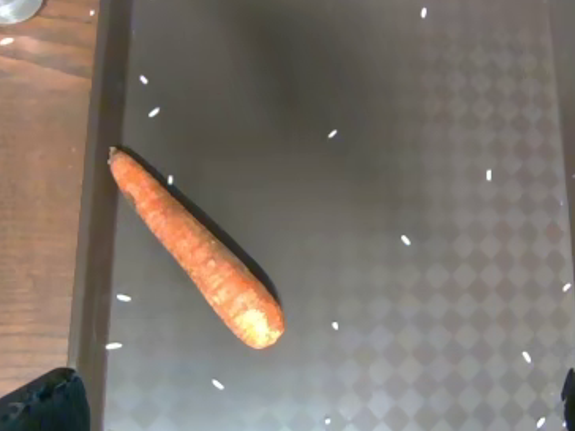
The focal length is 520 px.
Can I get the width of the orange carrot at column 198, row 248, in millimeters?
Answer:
21 mm.
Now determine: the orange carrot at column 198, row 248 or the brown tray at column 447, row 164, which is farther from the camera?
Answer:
The brown tray.
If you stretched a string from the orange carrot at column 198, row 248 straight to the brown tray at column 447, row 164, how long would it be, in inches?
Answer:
6.2 in.
